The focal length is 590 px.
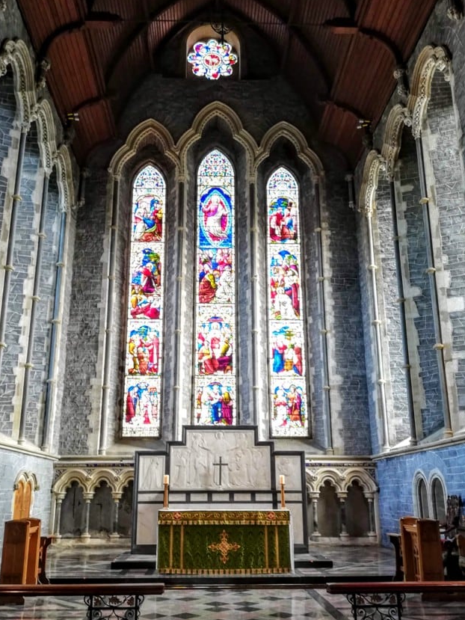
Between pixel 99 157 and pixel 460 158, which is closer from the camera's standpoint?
pixel 460 158

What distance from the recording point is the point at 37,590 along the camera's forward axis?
336cm

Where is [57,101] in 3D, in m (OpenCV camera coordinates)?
(-3.40, -4.04, 11.41)

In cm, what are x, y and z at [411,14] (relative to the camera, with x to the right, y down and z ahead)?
(282, -465, 952)

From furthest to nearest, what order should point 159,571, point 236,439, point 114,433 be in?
1. point 114,433
2. point 236,439
3. point 159,571

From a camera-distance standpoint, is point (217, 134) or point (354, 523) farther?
point (217, 134)

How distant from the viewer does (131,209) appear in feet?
44.1

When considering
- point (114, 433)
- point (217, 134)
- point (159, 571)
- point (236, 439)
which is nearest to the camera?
point (159, 571)

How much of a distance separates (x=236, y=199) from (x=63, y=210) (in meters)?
3.94

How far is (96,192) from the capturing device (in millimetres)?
13101

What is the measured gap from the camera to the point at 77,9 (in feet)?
32.9

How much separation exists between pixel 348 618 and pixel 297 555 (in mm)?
3705

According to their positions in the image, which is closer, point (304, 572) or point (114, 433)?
point (304, 572)

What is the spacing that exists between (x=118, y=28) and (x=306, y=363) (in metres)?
7.91

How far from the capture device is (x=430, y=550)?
5.94 m

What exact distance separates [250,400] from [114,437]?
2.84 meters

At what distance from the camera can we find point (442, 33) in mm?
8846

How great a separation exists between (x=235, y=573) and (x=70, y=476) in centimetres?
494

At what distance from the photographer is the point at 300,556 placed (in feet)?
28.3

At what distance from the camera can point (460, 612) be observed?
532 cm

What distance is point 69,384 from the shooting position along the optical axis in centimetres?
1184

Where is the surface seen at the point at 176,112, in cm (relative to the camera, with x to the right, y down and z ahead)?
(-129, -456, 1371)

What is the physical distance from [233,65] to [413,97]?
18.6ft
